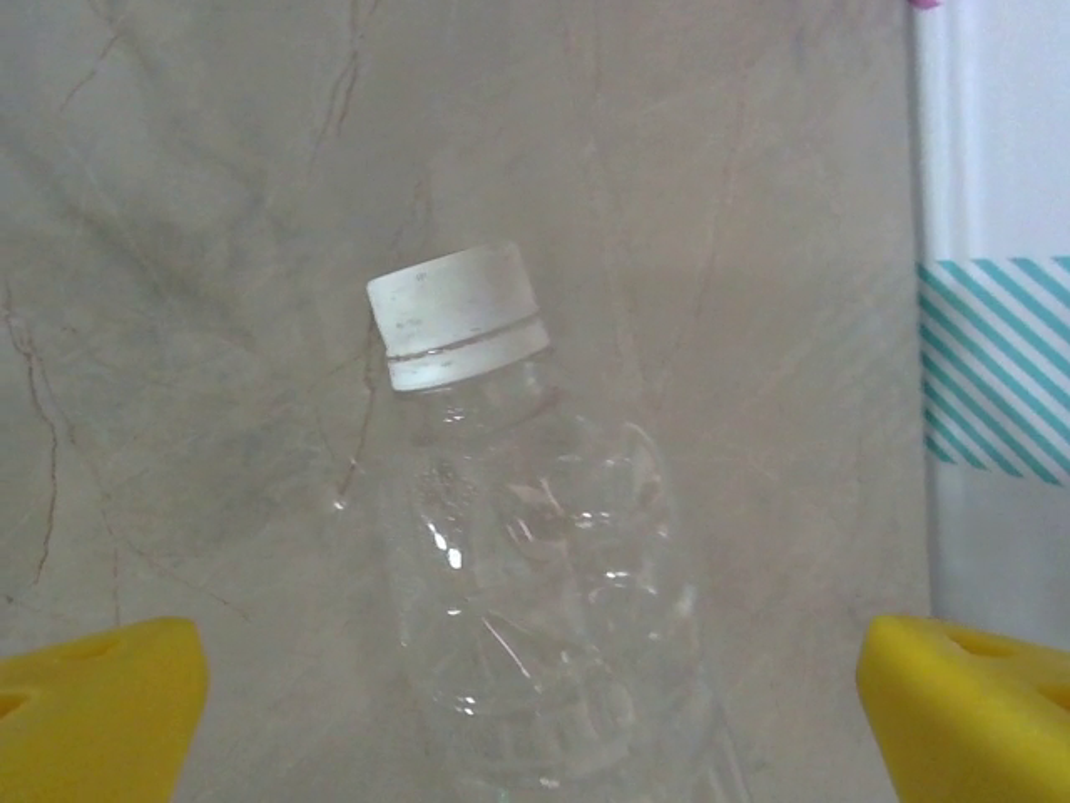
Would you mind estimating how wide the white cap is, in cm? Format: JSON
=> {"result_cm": 2.1}
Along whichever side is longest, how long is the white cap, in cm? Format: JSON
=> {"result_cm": 3.0}
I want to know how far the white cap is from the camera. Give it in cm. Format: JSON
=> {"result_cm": 11.2}
